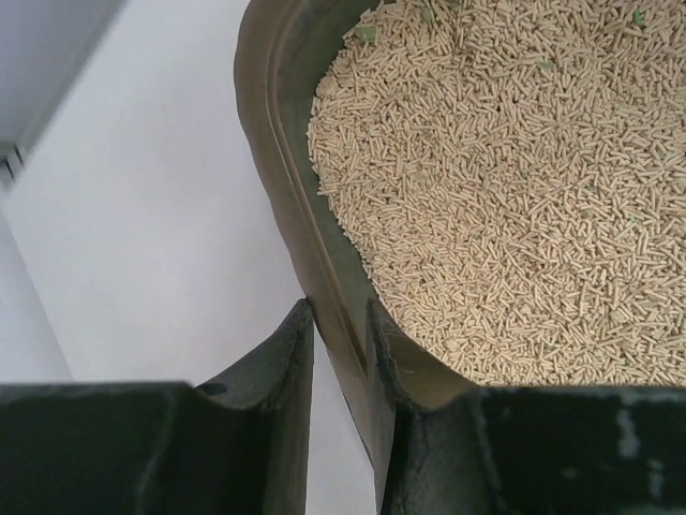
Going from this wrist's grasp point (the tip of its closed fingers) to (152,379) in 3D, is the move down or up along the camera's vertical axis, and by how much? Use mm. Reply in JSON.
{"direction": "down", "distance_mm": 93}

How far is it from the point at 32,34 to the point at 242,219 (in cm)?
32.3

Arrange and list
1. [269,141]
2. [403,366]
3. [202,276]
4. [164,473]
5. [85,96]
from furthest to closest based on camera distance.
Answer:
[85,96]
[202,276]
[269,141]
[403,366]
[164,473]

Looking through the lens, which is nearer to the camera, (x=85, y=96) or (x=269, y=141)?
(x=269, y=141)

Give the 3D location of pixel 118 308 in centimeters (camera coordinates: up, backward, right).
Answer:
(-4.8, -39.4, -21.7)

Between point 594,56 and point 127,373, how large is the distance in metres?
0.43

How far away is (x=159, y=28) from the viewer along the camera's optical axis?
32.5cm

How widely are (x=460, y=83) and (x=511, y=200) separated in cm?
5.9

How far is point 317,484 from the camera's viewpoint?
0.30m

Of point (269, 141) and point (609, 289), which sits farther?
point (609, 289)

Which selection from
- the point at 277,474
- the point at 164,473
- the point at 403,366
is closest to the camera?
the point at 164,473

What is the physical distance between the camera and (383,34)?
0.618 ft

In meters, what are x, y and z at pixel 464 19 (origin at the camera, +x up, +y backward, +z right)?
(0.104, -0.181, 0.052)

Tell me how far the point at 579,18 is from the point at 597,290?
116mm

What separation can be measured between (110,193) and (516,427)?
1.383ft

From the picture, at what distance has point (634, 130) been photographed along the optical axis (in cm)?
17.3

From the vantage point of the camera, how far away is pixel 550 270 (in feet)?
0.63

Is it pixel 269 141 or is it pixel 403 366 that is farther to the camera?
pixel 269 141

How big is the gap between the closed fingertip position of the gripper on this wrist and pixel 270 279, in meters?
0.16

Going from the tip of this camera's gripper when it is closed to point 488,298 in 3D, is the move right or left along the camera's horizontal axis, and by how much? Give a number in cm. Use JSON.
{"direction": "right", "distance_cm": 7.2}

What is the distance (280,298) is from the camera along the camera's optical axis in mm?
297

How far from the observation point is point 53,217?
433mm

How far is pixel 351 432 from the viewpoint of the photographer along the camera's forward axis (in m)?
0.28

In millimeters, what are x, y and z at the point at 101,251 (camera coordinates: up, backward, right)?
(6, -397, -235)

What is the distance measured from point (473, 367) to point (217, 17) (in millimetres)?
289

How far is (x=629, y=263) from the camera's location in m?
0.18

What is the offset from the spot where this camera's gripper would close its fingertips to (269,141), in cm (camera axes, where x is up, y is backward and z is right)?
(6.3, -0.8, -2.7)
